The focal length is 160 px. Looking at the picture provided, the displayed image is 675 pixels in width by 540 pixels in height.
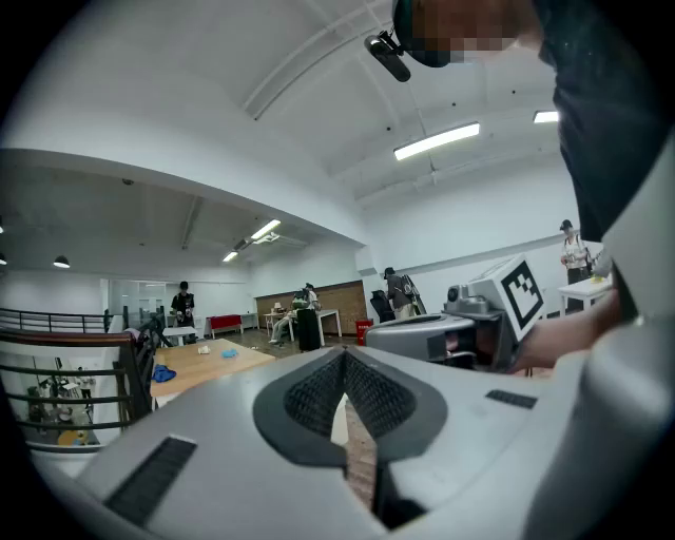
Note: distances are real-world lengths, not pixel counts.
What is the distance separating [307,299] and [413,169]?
3.349 metres

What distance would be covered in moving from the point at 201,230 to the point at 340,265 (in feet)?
14.090

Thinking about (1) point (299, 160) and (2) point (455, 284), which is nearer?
(1) point (299, 160)

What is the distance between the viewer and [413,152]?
1733mm

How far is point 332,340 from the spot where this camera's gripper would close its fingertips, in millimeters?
4063

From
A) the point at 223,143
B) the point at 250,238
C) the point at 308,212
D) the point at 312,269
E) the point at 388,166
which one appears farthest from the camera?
the point at 312,269

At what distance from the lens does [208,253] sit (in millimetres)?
5346

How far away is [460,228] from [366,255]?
1947 mm

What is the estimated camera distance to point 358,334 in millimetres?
3136

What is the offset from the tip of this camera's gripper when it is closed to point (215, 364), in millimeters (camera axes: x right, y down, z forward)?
(-901, 662, 740)

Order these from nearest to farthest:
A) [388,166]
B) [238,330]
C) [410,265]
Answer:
[388,166]
[410,265]
[238,330]

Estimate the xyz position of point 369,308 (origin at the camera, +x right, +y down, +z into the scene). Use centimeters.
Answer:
(66.0, 97.3, 342.4)

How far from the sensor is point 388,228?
3.298 meters

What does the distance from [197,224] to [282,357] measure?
13.680 feet

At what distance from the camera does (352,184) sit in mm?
2991

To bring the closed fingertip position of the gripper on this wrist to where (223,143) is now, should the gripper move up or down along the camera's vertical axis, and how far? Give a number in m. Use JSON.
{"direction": "up", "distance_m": 1.289}

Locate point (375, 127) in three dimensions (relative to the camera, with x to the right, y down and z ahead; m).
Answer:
(0.536, -2.066, 1.890)

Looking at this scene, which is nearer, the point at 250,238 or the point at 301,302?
the point at 301,302

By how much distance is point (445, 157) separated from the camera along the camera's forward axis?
2222mm

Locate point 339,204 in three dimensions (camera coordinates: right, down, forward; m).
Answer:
(-0.019, -1.108, 2.759)

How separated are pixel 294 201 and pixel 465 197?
301.8 cm

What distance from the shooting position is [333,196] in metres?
2.660

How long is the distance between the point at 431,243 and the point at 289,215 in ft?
8.435

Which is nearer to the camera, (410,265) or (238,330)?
(410,265)

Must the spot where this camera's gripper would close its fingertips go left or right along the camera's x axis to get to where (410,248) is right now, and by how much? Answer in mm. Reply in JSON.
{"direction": "right", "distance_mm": 1417}

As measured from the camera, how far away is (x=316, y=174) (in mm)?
2353

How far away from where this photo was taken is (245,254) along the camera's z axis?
5987mm
